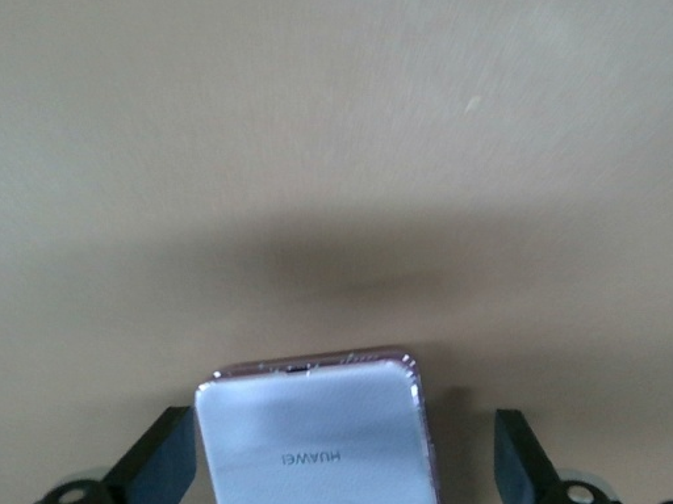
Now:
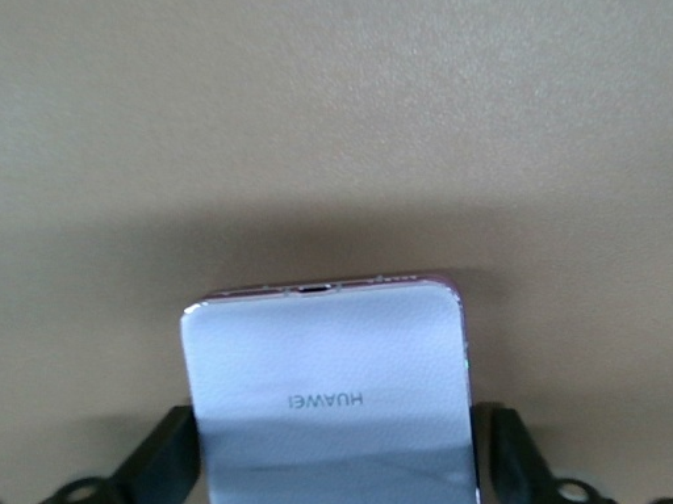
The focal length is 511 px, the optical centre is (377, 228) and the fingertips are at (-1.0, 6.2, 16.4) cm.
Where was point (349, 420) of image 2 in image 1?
[330, 473]
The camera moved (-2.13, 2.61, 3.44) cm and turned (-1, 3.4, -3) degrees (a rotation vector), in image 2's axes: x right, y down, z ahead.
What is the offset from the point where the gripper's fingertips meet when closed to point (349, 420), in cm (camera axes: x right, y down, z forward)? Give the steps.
Same point in image 1: (330, 473)
Lens distortion: small
Without the rotation = (330, 473) rotated by (1, -3.4, 3) degrees = (287, 460)
Parallax in x = 287 - 349 = -62 px
Pixels from centre = 287 - 377 = -90 px
Depth = (focal length * move right - pixels from centre * move ahead) / parallax = (511 * (-2.13) - (-90) * 3.44) / (-62) = (-1088.43 - (-309.6)) / (-62) = -778.83 / (-62) = 12.6 cm
Right of the camera = (x - centre x) * depth / focal length = (349 - 377) * 12.6 / 511 = -0.7 cm
Down from the camera = (y - centre y) * depth / focal length = (420 - 228) * 12.6 / 511 = 4.7 cm
From the fingertips = (right, down, depth) - fingertips = (-0.7, 4.7, 12.6) - (-1.0, 6.2, 16.4) = (0.3, -1.5, -3.8) cm
Would the fingertips close on that exact spot? maybe
